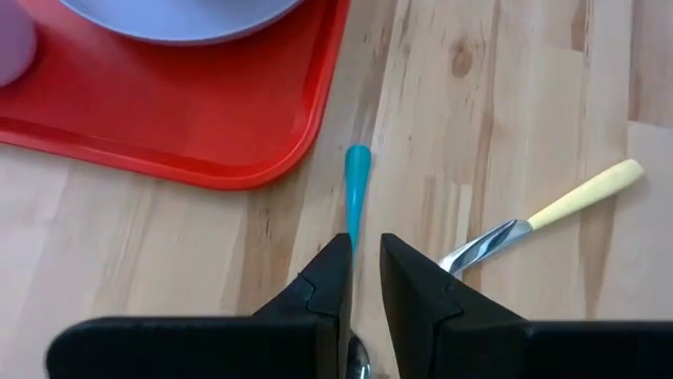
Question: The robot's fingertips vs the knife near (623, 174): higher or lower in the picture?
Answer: In the picture, the robot's fingertips appear lower than the knife near (623, 174).

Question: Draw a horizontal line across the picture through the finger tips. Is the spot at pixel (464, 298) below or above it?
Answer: The spot at pixel (464, 298) appears below the finger tips in the picture.

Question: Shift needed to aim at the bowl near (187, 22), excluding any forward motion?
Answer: Go 134 mm to the left and 91 mm up.

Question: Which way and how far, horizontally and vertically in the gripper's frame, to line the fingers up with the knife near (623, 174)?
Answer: To line the gripper up with the knife near (623, 174) in its own frame, it should move 219 mm to the right and 24 mm down.

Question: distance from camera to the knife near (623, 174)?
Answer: It's roughly 272 mm from the lens.

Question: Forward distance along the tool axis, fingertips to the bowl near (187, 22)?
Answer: The bowl near (187, 22): 208 mm.

